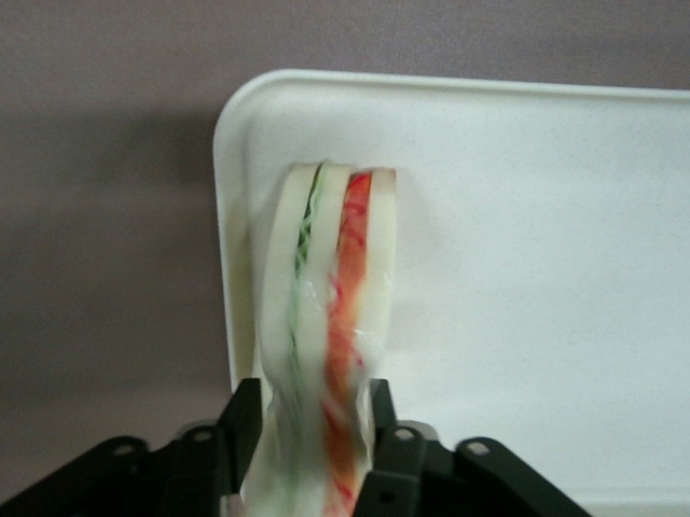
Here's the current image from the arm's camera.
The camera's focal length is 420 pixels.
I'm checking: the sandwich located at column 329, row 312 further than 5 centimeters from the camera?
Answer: yes
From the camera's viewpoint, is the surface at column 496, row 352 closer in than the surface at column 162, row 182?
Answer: no
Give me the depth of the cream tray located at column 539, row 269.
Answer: The camera is 21.6 centimeters from the cream tray located at column 539, row 269.
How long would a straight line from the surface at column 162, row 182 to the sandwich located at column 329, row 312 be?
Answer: Approximately 11.1 centimeters.
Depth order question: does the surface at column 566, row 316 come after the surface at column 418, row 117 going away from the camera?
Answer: yes
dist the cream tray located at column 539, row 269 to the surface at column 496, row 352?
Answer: That's roughly 5.2 centimeters.
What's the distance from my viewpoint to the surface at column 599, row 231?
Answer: It's about 21.1 centimeters away.
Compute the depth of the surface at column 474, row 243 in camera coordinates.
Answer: I'd say 20.9 centimeters.
